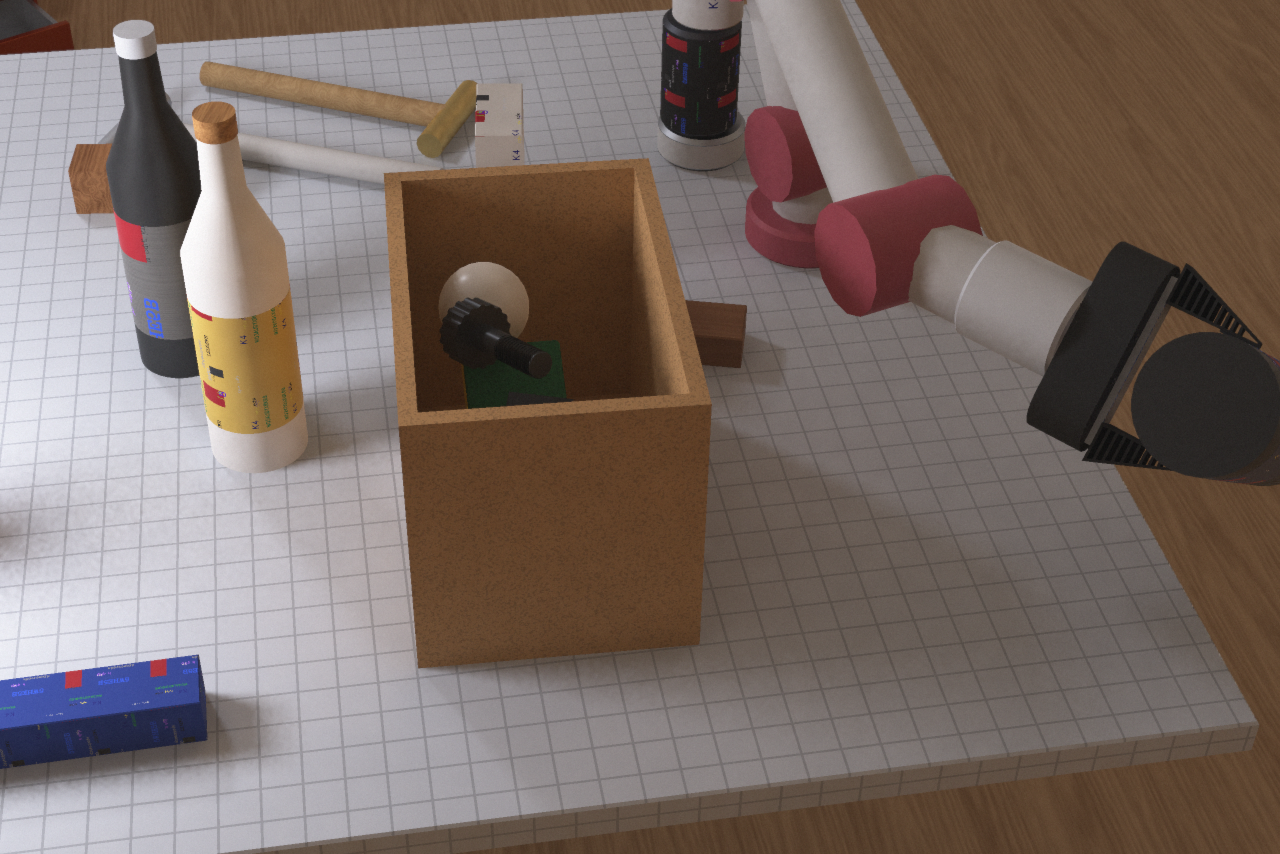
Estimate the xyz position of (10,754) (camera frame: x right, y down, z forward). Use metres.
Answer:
(-0.415, 0.216, 1.280)

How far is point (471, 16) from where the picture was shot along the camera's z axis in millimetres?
3452

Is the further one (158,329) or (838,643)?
(158,329)

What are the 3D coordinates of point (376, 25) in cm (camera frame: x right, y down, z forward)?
(-46.4, -70.6, 342.1)

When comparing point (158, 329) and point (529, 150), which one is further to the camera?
point (529, 150)

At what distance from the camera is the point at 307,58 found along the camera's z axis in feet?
6.67

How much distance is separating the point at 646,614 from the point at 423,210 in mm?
354

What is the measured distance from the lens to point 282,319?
1.45 meters

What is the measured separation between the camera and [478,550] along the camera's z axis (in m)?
1.30

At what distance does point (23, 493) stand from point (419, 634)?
0.37 meters

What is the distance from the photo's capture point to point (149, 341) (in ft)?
5.24

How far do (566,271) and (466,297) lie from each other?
13.4 cm

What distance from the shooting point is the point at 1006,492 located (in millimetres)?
1519

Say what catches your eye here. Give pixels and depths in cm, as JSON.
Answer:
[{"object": "hammer", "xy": [353, 101], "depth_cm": 192.9}, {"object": "can", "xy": [699, 78], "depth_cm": 181.1}]

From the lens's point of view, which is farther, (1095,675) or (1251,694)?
(1251,694)

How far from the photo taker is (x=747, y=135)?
173.7cm

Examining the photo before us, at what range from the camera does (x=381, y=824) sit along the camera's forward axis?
1.26 metres

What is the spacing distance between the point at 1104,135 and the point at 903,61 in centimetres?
38.5
